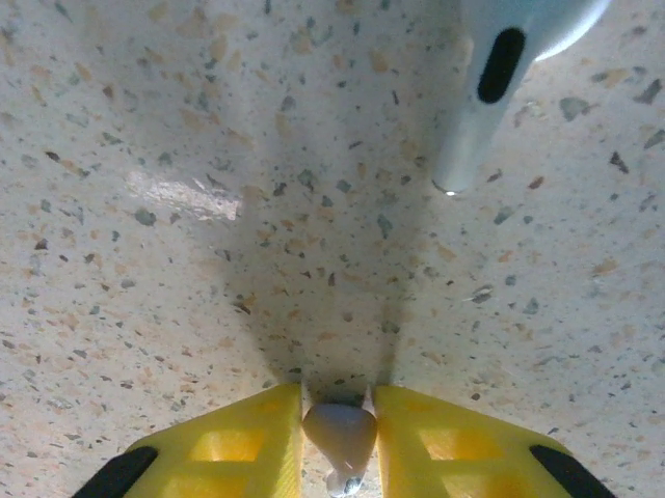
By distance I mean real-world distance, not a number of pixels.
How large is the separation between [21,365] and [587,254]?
0.402 feet

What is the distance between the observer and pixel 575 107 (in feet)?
0.190

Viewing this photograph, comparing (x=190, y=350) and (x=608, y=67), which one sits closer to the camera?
(x=608, y=67)

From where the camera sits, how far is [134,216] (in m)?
0.072

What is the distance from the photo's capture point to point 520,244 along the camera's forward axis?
0.070 m

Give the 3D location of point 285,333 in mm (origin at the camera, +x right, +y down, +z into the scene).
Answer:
(-10, 17, 84)

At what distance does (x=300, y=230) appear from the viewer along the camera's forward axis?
0.234 feet

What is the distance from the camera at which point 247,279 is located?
7.7 cm

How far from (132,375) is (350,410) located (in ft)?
0.167

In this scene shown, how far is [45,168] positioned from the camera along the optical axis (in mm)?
68

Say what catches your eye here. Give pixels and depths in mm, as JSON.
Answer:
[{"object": "white earbud", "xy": [498, 73], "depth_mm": 45}, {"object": "pale purple earbud", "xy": [340, 430], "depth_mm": 84}]

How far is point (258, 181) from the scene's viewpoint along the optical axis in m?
0.067

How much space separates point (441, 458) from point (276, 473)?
31 mm

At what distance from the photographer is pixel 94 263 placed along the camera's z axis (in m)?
0.078

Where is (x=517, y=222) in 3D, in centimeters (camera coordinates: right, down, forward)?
(3.1, -0.5, 6.8)

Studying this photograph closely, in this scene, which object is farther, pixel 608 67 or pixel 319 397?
pixel 319 397

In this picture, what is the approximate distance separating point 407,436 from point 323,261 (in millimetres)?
33

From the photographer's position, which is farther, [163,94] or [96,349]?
[96,349]
